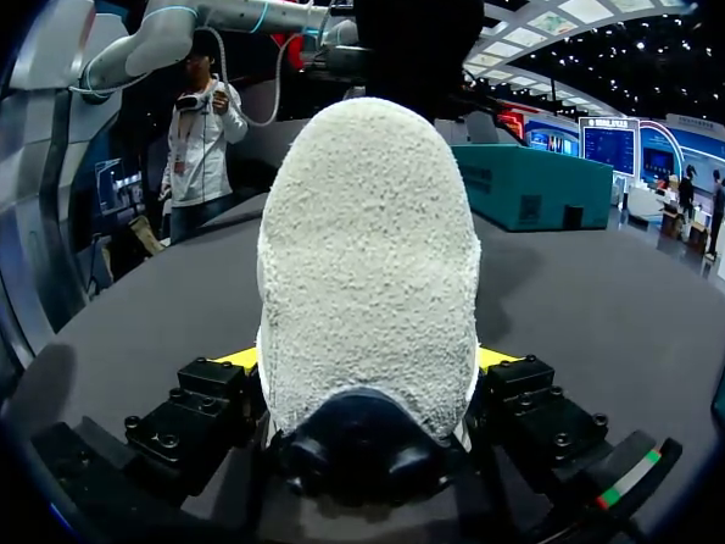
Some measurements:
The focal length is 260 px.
### The surface at (438,404) and the surface at (522,288): which one is nearer to the camera?
The surface at (438,404)

### The surface at (425,295) and the surface at (183,332): which one is nearer to the camera?
The surface at (425,295)

### The surface at (199,321) and the surface at (513,205): which one is nearer to the camera?
The surface at (199,321)

### Taking depth into account, what's the distance between the surface at (199,321) and the surface at (438,404)?
Approximately 0.207 metres

### Quick sanity check: the surface at (501,328) more than 0.4 metres out from the camera? Return a boolean.
False

